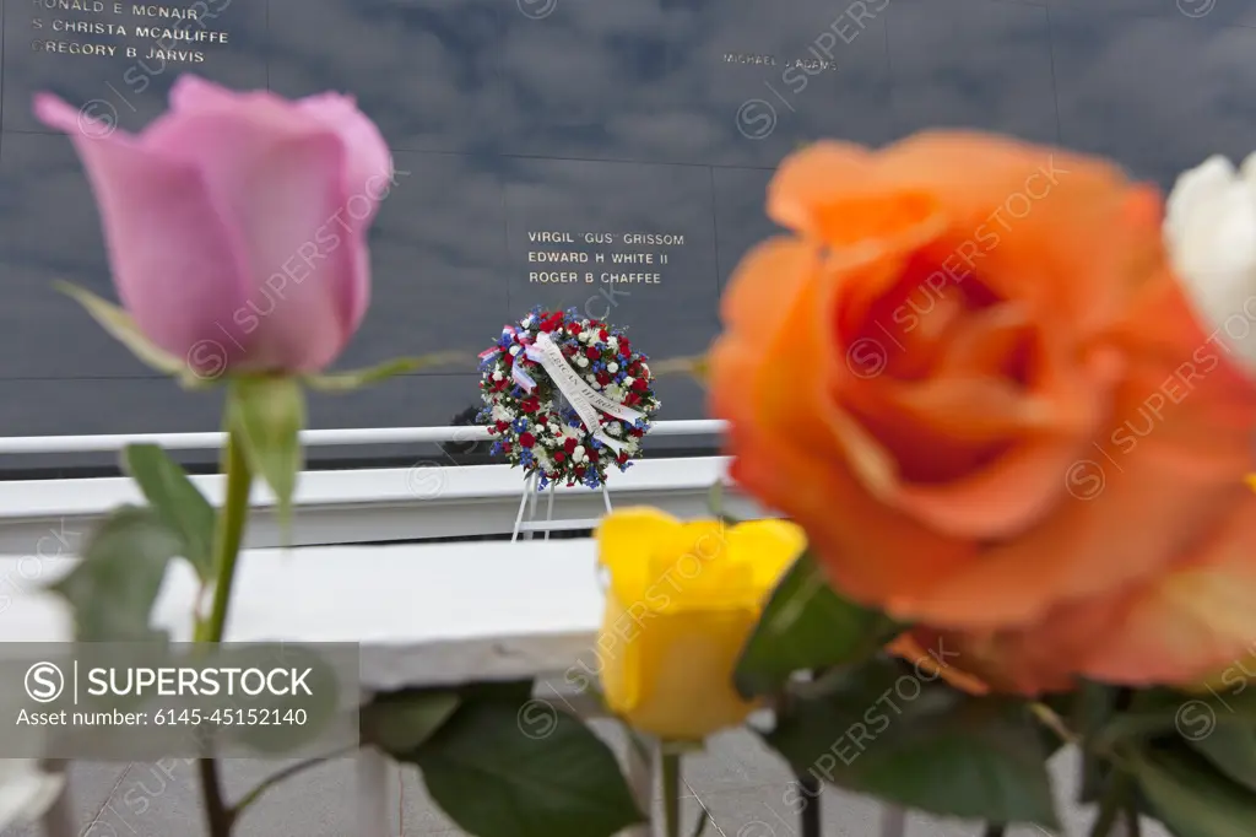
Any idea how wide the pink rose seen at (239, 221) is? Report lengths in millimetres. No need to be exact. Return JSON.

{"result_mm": 72}

